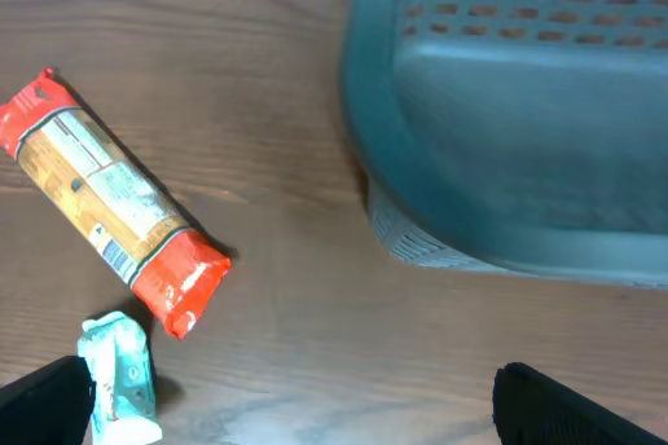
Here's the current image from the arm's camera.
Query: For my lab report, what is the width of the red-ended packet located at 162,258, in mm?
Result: Around 79 mm across.
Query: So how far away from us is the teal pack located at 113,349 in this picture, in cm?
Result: Depth: 35.6 cm.
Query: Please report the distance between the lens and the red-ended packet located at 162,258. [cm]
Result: I'd say 37.4 cm.
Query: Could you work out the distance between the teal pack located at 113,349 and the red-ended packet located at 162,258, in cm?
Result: I get 8.7 cm.
